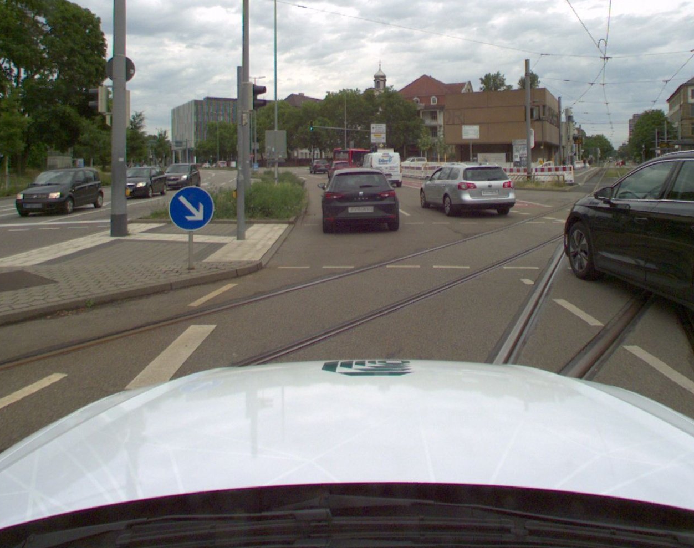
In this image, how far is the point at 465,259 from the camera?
8525 millimetres

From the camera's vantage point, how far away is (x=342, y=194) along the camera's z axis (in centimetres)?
1114

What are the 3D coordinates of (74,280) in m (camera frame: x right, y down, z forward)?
(-3.44, 0.04, 7.04)

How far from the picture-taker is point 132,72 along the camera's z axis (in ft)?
36.6

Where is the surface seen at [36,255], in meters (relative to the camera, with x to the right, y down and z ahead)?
(-5.32, -0.36, 9.49)

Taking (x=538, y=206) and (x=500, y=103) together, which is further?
(x=500, y=103)

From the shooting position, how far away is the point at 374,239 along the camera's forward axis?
36.3 ft

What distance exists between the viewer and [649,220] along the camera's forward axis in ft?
16.9

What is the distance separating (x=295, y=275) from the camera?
7.73 metres

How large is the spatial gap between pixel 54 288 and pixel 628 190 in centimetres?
663

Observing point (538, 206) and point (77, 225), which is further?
point (538, 206)

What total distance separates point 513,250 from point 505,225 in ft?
12.4

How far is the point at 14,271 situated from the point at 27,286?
1.11 metres

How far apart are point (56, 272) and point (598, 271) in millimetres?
7025

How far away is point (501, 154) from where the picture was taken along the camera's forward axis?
4748 cm

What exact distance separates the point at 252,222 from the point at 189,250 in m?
4.28

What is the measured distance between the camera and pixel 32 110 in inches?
1830

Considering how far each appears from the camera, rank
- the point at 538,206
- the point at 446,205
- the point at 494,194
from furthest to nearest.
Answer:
the point at 538,206
the point at 446,205
the point at 494,194

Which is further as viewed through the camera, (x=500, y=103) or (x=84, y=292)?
(x=500, y=103)

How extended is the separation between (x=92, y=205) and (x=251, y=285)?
15.1 m

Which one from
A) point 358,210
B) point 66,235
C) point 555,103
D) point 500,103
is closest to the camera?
point 358,210

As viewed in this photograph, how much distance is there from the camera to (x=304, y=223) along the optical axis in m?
15.0

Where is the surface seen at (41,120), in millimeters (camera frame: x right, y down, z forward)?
(-25921, -12775, 44417)
